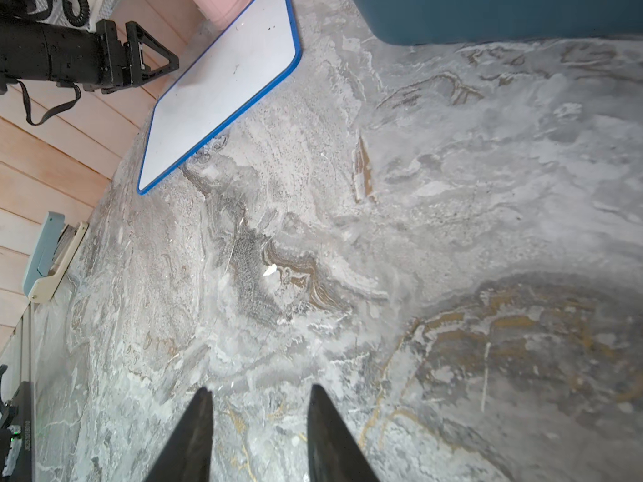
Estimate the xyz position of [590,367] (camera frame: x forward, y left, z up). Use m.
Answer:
(0.135, -0.095, -0.043)

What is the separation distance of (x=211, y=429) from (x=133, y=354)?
257 millimetres

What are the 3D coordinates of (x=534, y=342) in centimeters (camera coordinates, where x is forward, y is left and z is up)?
(14.5, -8.3, -3.8)

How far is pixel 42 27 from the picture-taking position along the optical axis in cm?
24.8

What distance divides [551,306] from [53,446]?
18.15 inches

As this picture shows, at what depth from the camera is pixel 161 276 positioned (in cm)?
30.4

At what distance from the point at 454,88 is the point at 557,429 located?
0.169m

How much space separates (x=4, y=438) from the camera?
31.1 cm

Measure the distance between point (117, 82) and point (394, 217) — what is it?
13.35 inches

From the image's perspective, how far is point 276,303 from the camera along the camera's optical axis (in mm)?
215

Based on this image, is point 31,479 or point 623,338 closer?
point 623,338

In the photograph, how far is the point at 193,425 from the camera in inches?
2.85

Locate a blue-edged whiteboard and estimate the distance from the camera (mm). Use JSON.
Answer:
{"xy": [225, 79], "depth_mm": 386}

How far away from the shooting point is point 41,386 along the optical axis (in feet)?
1.199

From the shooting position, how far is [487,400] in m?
0.145

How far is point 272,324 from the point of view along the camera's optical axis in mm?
210

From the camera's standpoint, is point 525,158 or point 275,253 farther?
point 275,253
